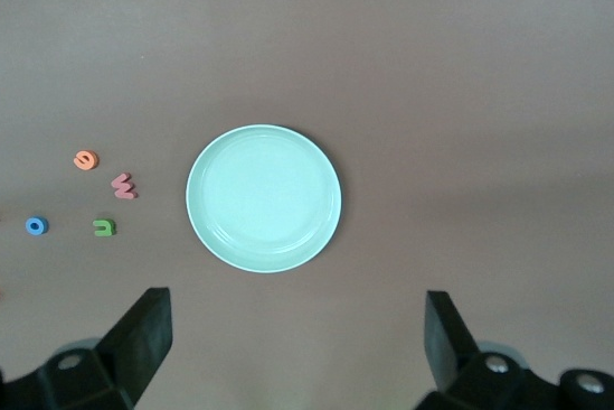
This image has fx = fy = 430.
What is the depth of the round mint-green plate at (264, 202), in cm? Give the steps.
Physical size ≈ 19.8 cm
Opposite edges: (187, 198), (340, 198)
Size in the image = 340 - 187 = 153 px
Depth = focal length * physical size / size in the image = 430 * 19.8 / 153 = 55.6 cm
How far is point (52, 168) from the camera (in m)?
0.577
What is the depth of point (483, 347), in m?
0.616
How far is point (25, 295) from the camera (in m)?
0.615
